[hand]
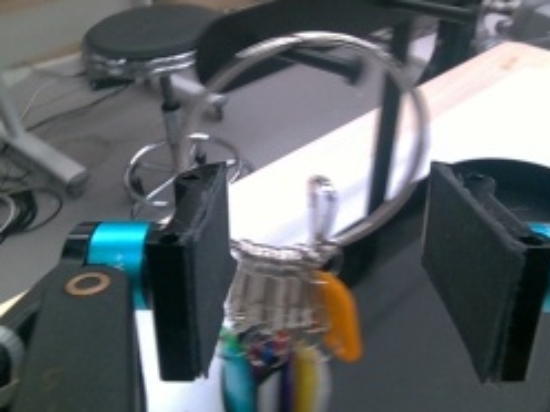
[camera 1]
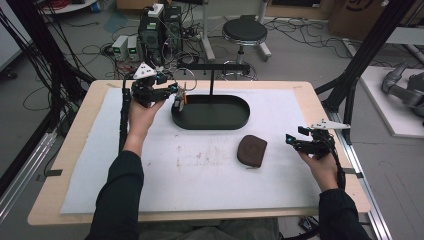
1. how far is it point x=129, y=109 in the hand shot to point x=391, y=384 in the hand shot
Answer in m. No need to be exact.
Straight line: 1.7 m.
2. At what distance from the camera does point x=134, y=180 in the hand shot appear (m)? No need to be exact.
Point x=134, y=180 in the hand shot sits about 1.3 m away.
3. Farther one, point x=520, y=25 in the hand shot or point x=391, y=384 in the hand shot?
Point x=520, y=25 in the hand shot, I'd say.
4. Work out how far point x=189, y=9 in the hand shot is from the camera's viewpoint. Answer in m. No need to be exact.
That's 1.1 m.
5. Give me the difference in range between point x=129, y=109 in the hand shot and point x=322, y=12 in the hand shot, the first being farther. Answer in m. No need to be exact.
Something like 1.7 m.
